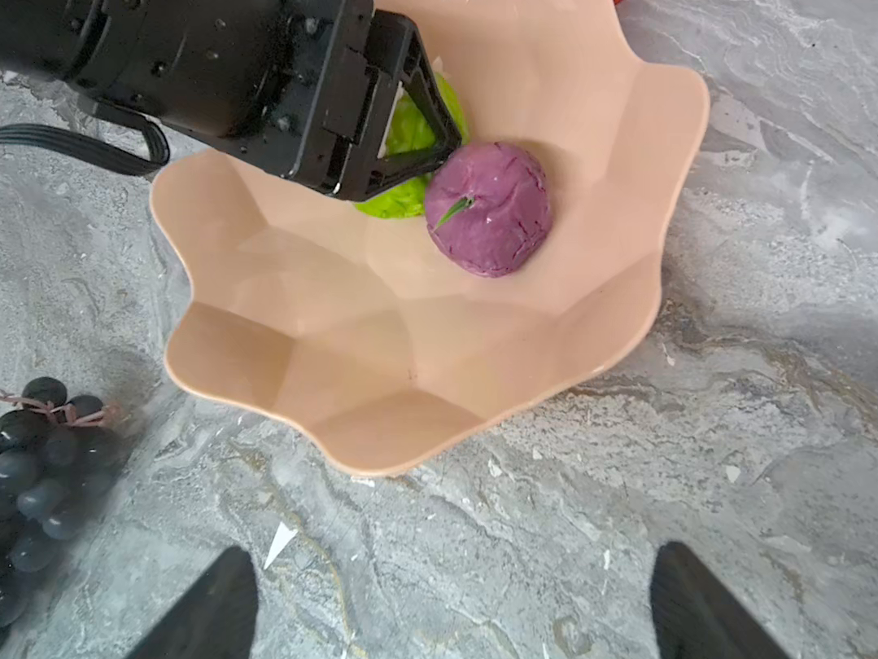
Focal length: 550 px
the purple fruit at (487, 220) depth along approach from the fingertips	0.150 metres
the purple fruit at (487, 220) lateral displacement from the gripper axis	Right 0.019 metres
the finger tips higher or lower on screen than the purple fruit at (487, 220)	Lower
